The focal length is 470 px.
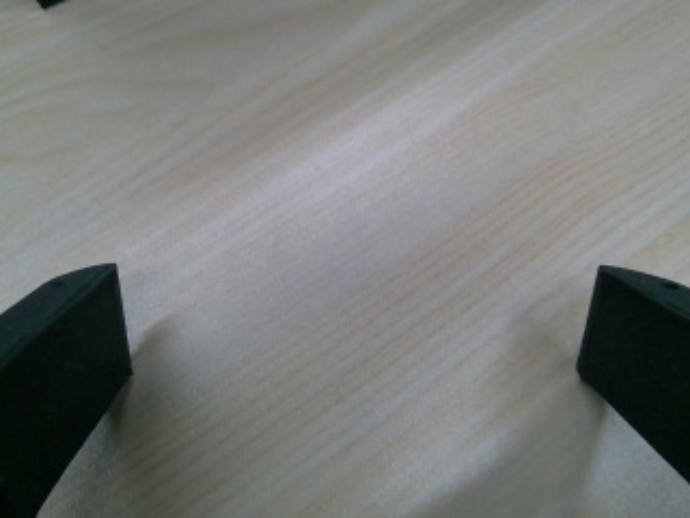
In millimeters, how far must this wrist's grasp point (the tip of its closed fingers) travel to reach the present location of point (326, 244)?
20

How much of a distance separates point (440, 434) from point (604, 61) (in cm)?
14.2

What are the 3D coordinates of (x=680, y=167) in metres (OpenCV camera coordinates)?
(0.102, -0.028, 0.150)

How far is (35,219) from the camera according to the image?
0.413 feet

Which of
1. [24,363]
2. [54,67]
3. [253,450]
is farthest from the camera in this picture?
[54,67]

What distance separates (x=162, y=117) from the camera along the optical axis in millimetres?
145

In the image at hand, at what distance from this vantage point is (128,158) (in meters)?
0.137

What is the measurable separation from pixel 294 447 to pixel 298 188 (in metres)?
0.071

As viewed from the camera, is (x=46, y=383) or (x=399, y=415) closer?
(x=46, y=383)

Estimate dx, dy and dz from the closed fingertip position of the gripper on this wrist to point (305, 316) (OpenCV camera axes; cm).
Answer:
(-1.1, 0.7, 0.5)

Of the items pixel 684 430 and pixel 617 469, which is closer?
pixel 684 430

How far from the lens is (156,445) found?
103 mm

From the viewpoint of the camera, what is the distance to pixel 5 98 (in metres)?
0.148

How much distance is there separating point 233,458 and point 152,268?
5.3 centimetres

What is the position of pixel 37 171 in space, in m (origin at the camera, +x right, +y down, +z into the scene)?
(-0.092, -0.026, 0.133)

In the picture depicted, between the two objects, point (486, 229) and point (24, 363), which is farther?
point (486, 229)

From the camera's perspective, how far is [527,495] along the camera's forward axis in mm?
107

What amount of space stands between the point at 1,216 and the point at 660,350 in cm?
15.8

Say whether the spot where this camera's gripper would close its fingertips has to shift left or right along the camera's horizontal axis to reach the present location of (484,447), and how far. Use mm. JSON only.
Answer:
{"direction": "right", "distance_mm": 30}

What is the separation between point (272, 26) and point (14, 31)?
0.306 feet

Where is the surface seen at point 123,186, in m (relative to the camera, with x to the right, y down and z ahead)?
(-0.065, -0.021, 0.133)

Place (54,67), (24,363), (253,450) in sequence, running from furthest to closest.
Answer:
(54,67), (253,450), (24,363)

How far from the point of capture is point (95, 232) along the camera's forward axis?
0.412 ft

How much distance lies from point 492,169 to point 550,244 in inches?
1.12

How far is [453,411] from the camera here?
0.112 meters

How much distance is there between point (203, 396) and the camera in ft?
0.356

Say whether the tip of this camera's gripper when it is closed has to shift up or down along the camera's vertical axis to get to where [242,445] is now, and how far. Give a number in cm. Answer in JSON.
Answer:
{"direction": "down", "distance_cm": 3.5}
